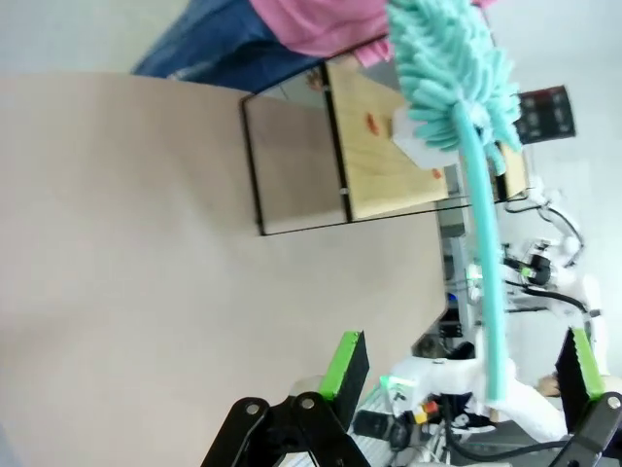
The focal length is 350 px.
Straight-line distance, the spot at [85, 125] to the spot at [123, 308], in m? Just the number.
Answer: 0.214
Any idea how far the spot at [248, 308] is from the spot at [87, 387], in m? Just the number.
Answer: 0.304
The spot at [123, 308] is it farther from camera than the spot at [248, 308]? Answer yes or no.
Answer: no
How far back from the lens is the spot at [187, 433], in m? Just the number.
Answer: 0.405
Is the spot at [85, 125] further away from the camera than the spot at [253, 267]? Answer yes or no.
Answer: no
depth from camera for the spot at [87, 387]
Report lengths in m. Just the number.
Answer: 0.292
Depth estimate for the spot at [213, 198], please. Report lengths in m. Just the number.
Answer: 0.511
